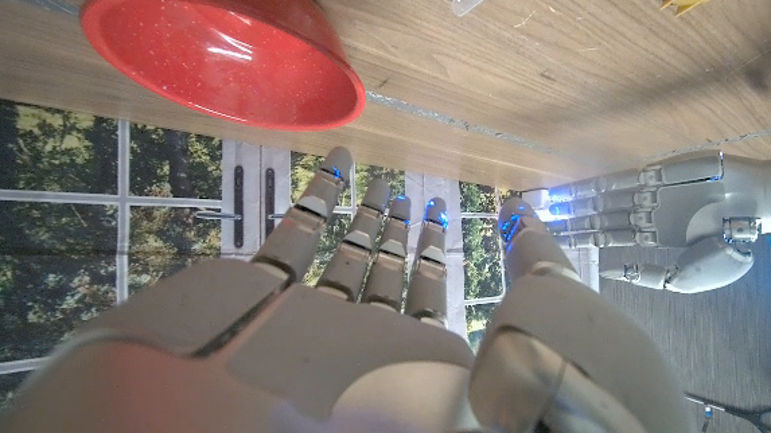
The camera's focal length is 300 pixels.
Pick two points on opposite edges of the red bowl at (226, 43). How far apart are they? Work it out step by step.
Physical size: about 14.9 cm
Edges: (102, 55), (345, 55)
Apparent size = 345 - 102 = 243 px
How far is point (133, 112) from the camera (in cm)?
39.6
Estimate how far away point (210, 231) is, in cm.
47.3
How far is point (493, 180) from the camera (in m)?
0.712
